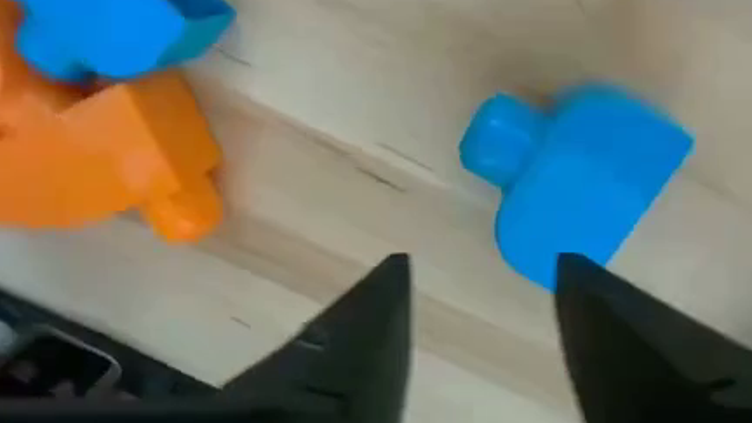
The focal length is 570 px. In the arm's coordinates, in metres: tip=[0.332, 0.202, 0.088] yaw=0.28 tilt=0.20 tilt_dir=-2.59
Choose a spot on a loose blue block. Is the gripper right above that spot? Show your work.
Loose blue block: pixel (584, 185)
Where the gripper would land: (523, 158)
Offset right in the image ≈ 0.018 m
Offset up in the image ≈ -0.005 m
Image right, in the arm's axes = (cos(yaw), sin(yaw)) = (cos(0.28), sin(0.28)) = (0.961, 0.276)
Image up, in the arm's axes = (-sin(yaw), cos(yaw)) = (-0.276, 0.961)
Move = offset right × image right + offset up × image up = 0.018 × (0.961, 0.276) + (-0.005) × (-0.276, 0.961) = (0.019, 0.000) m
Target = tip + move = (0.332, 0.202) + (0.019, 0.000) = (0.351, 0.202) m
Distance to move = √(0.019² + 0.000²) = 0.019 m
Lined up (within 0.02 m)? 0.019 < 0.02, so yes
